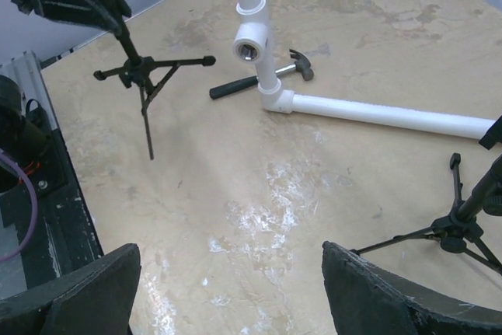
Project the fingertip-to-stand near (x=454, y=227) vector onto the approach axis: how long is it?
That'd be 116 mm.
left or right to line up w/ the stand near (x=454, y=227)?
Looks like right.
